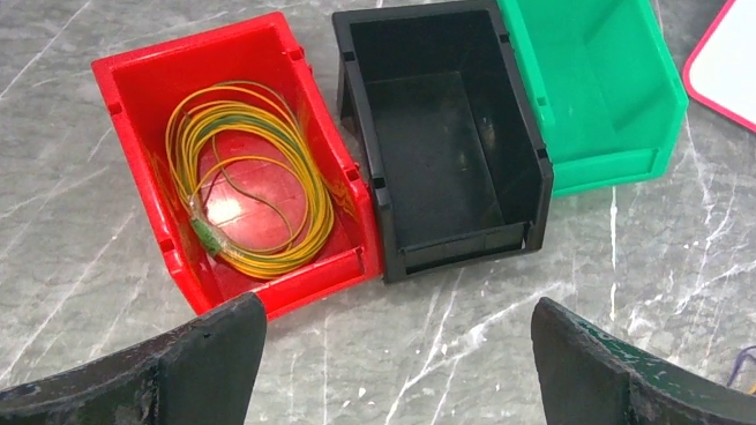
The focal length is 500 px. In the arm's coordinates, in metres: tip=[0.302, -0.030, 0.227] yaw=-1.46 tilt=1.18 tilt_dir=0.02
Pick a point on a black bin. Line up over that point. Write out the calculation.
Black bin: at (436, 111)
Spot straight below the gripper: (347, 355)
Offset right in the image ≈ 0.063 m
Offset up in the image ≈ 0.198 m
Image right, in the arm's axes = (cos(yaw), sin(yaw)) = (cos(-1.46), sin(-1.46)) = (0.111, -0.994)
Image up, in the arm's axes = (-sin(yaw), cos(yaw)) = (0.994, 0.111)
Move = offset right * image right + offset up * image up = 0.063 * (0.111, -0.994) + 0.198 * (0.994, 0.111) = (0.204, -0.041) m
New position = tip + move = (0.302, -0.030) + (0.204, -0.041) = (0.506, -0.071) m
Distance to move = sqrt(0.204^2 + (-0.041)^2) = 0.208 m
Lined up already (within 0.02 m)? 0.208 >= 0.02, so no
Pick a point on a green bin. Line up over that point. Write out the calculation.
Green bin: at (606, 92)
Spot straight below the gripper: (347, 355)
Offset right in the image ≈ 0.215 m
Offset up in the image ≈ 0.230 m
Image right, in the arm's axes = (cos(yaw), sin(yaw)) = (cos(-1.46), sin(-1.46)) = (0.111, -0.994)
Image up, in the arm's axes = (-sin(yaw), cos(yaw)) = (0.994, 0.111)
Move = offset right * image right + offset up * image up = 0.215 * (0.111, -0.994) + 0.230 * (0.994, 0.111) = (0.252, -0.188) m
New position = tip + move = (0.302, -0.030) + (0.252, -0.188) = (0.554, -0.218) m
Distance to move = sqrt(0.252^2 + (-0.188)^2) = 0.314 m
Lined up already (within 0.02 m)? 0.314 >= 0.02, so no
